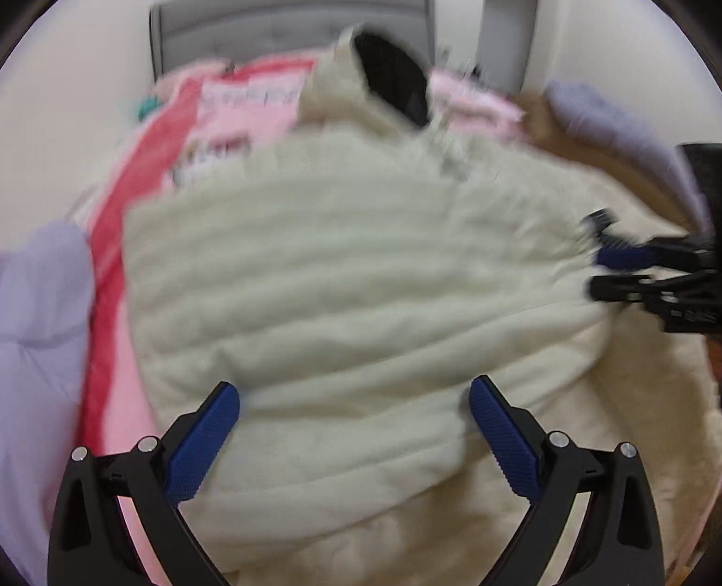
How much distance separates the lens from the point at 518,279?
15.7 centimetres

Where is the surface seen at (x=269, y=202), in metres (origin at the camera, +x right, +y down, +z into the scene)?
(-0.053, -0.053, 0.155)

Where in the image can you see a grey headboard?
(290, 27)

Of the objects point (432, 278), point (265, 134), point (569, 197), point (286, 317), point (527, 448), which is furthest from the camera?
point (265, 134)

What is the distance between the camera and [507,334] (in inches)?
4.98

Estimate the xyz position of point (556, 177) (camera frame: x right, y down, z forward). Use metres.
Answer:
(0.229, -0.139, 0.258)

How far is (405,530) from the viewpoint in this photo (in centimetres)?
8.4

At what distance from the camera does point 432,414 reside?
0.352 feet

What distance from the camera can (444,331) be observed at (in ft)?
0.417

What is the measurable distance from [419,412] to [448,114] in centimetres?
61.8

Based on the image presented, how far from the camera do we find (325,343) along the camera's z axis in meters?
0.116

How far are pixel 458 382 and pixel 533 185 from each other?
0.236 meters

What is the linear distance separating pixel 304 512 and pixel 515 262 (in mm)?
180

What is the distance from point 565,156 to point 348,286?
1.701ft

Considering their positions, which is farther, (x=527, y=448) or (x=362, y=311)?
(x=362, y=311)

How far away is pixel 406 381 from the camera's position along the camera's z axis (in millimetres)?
114

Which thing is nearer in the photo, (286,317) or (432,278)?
(286,317)

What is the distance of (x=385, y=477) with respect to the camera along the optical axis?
91 mm
